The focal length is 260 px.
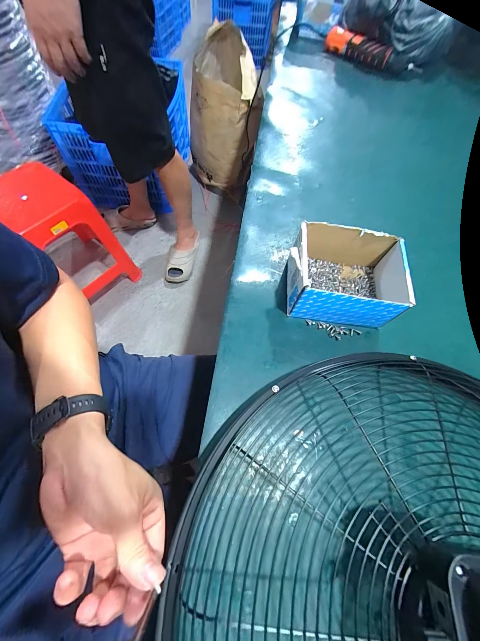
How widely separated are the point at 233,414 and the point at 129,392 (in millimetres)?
211

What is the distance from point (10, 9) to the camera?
2.830 feet

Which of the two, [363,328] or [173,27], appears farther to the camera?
[173,27]

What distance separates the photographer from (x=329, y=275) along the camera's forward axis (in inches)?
14.76

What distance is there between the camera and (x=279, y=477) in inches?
10.62

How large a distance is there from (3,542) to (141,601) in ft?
0.569

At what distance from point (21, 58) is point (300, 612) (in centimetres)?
166.1

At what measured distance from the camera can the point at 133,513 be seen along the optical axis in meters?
0.200

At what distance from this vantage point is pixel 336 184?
485 mm

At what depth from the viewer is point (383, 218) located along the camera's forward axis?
0.491 metres

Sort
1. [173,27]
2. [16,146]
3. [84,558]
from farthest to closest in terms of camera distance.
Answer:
[173,27], [16,146], [84,558]

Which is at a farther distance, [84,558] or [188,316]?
[188,316]

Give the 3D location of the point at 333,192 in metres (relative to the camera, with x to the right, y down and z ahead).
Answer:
(0.171, -0.233, 0.473)

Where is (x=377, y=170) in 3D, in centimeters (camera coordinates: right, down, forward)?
(28.0, -30.4, 52.5)

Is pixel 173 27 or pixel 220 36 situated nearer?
pixel 220 36

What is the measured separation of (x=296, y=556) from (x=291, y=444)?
0.317ft

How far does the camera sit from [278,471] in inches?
10.71

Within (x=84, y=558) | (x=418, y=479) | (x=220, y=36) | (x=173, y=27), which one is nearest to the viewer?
(x=84, y=558)

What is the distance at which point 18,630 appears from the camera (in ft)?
0.900

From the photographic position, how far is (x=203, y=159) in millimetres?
1239

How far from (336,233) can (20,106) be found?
146.2 cm

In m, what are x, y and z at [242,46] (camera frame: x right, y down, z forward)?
(0.008, -0.873, 0.824)

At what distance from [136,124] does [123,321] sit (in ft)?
2.324
